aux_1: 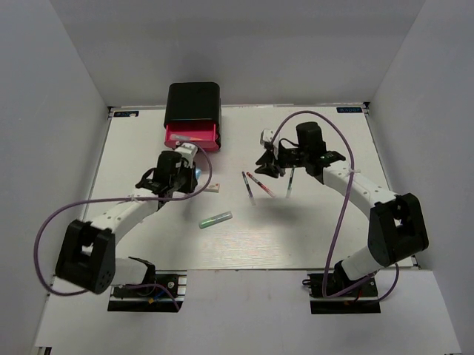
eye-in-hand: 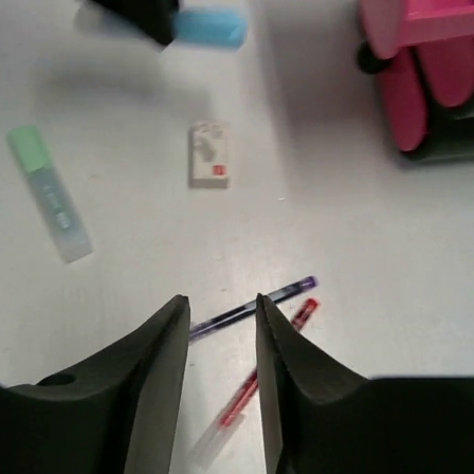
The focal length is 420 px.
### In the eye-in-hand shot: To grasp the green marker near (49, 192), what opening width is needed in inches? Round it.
around 1 inch

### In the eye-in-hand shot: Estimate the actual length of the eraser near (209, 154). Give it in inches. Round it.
around 2 inches

